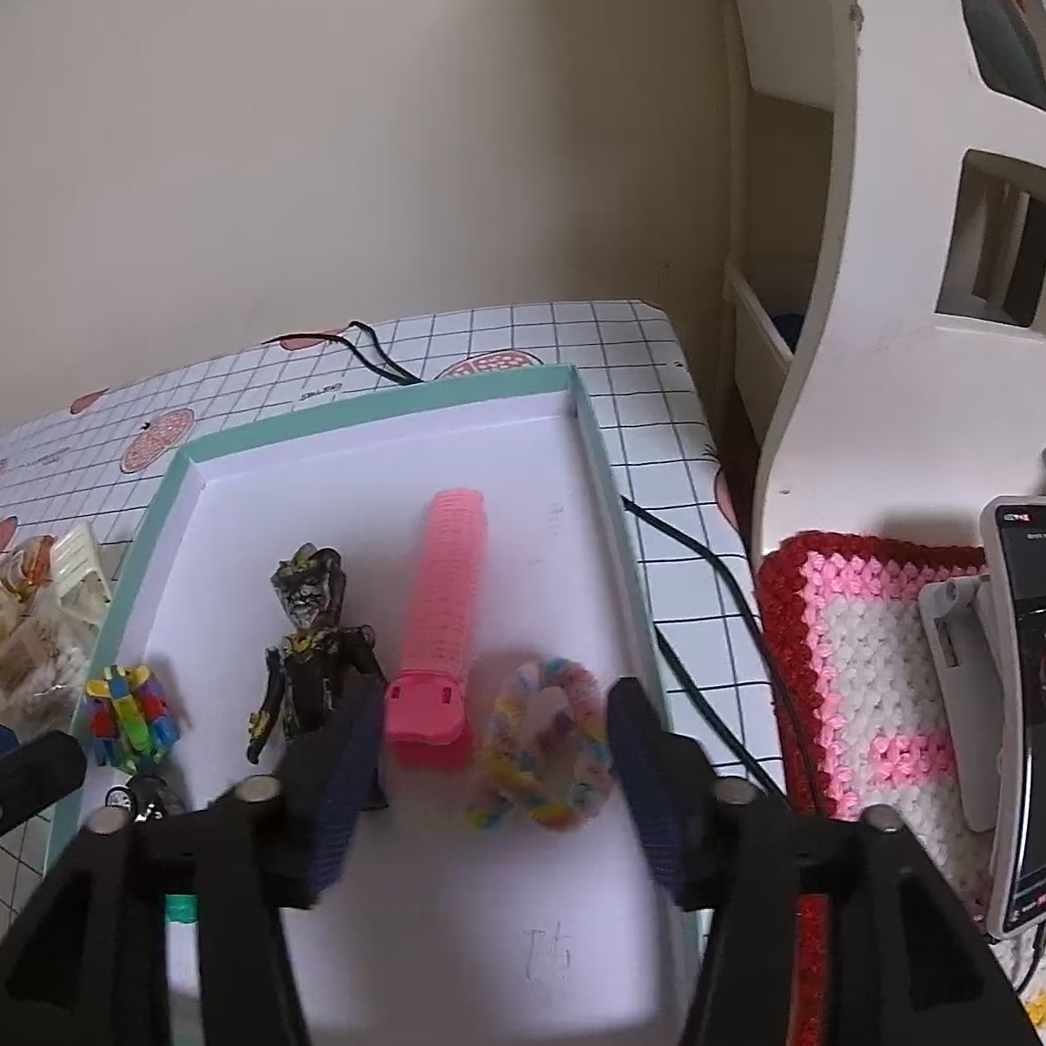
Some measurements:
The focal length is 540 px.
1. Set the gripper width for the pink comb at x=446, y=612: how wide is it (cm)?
2.4 centimeters wide.
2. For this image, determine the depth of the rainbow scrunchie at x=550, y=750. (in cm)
14.0 centimeters from the camera.
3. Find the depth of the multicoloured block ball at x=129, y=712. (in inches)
The camera is 6.4 inches from the multicoloured block ball at x=129, y=712.
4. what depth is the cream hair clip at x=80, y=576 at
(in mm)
198 millimeters.
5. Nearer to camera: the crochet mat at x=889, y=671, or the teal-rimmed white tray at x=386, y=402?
The crochet mat, I think.
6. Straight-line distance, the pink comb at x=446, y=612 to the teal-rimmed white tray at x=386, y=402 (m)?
It comes to 0.133 meters.
